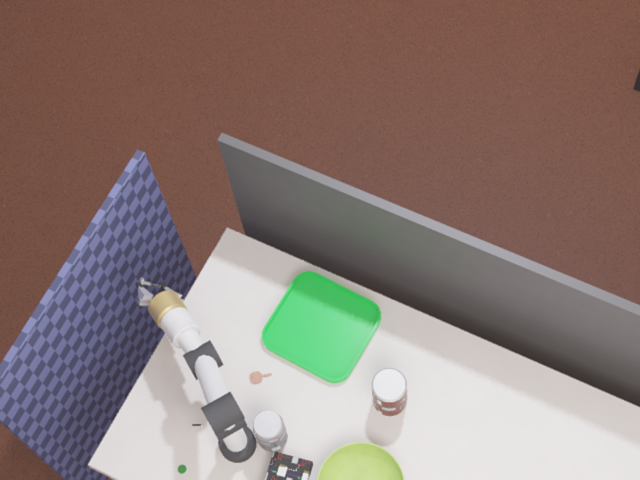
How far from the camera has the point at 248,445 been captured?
2443mm

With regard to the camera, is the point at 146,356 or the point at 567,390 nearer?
the point at 567,390

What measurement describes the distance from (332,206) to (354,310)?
0.853 feet

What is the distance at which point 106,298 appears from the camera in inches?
106.07

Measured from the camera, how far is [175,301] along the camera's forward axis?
2472 millimetres

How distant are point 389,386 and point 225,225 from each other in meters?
1.223

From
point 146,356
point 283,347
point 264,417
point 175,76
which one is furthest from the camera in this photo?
point 175,76

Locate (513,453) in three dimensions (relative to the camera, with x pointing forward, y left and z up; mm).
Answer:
(2432, -405, -447)

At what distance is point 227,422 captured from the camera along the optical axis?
2.203 metres

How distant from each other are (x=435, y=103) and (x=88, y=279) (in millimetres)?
1464

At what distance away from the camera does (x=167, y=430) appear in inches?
98.63

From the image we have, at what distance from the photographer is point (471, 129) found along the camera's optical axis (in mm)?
3574

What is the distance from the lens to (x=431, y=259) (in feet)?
8.108

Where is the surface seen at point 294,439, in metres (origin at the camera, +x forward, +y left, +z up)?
(2.477, 0.054, -0.425)

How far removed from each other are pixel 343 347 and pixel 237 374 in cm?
24.0

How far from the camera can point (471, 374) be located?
2512mm

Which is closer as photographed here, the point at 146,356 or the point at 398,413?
the point at 398,413
